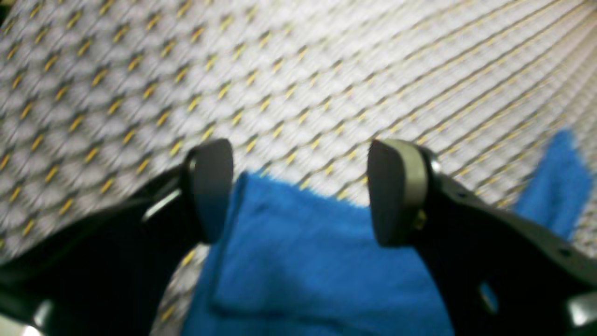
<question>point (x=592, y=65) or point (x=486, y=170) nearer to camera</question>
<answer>point (x=486, y=170)</answer>
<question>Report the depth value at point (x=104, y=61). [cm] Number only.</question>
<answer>21.2</answer>
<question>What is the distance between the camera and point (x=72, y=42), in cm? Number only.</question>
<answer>20.9</answer>
